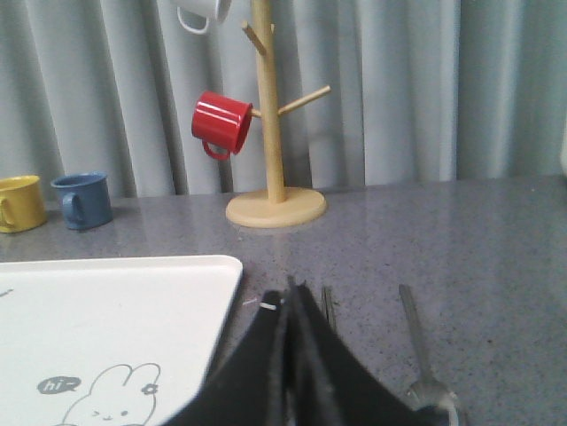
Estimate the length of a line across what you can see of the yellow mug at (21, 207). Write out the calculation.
True size ≈ 8.6 cm
Edges: (20, 176), (23, 230)
Size in pixels = sqrt((23 - 20)^2 + (230 - 176)^2) = 54 px
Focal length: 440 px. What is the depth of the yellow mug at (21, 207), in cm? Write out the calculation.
Depth = focal length * true size / size in pixels = 440 * 8.6 / 54 = 70.1 cm
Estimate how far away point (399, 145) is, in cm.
69.9
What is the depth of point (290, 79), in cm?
69.1
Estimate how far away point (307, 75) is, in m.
0.671
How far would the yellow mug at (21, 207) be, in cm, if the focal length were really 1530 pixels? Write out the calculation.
Depth = focal length * true size / size in pixels = 1530 * 8.6 / 54 = 243.7 cm
